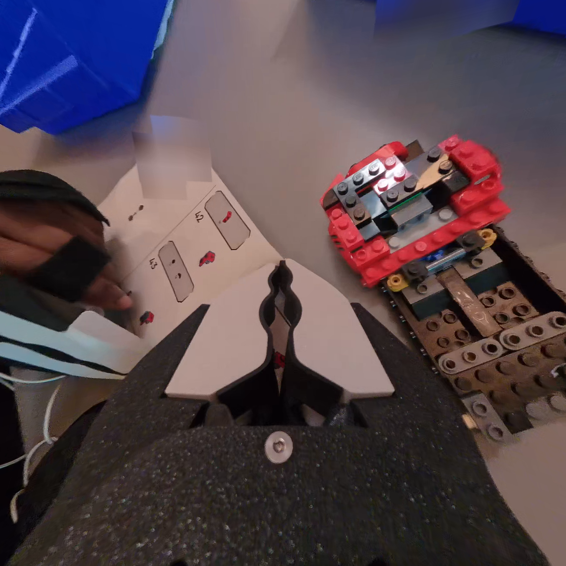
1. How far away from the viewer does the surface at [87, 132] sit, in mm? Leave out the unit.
284
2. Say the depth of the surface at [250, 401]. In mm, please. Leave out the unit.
73
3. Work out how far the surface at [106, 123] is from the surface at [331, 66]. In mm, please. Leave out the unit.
259
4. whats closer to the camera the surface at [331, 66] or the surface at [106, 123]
surface at [331, 66]
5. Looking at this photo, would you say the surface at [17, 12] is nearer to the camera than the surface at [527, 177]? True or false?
false
